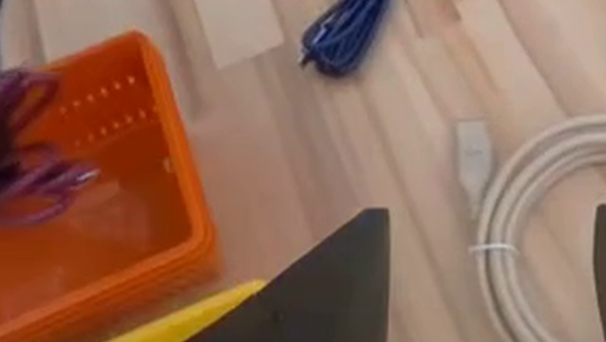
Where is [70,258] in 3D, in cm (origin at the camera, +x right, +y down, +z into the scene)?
(-11.0, 4.2, 36.6)

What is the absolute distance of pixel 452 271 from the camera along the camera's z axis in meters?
0.323

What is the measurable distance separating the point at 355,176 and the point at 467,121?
2.53 inches

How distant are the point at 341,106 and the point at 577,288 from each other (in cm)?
15.3

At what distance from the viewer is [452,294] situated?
319 millimetres

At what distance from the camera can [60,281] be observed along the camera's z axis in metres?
0.363

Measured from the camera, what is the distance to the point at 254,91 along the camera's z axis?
388 millimetres

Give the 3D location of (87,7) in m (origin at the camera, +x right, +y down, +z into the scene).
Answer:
(-0.127, -0.100, 0.439)

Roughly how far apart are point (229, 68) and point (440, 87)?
0.120 meters

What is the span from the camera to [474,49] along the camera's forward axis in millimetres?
363

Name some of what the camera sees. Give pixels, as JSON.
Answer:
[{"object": "white coiled cable", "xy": [501, 271]}]

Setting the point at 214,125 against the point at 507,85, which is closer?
the point at 507,85

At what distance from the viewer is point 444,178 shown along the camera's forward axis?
0.341m

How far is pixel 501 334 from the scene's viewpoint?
0.303m

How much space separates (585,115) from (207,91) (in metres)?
0.206

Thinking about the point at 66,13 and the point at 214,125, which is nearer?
the point at 214,125

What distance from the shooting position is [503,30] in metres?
0.363
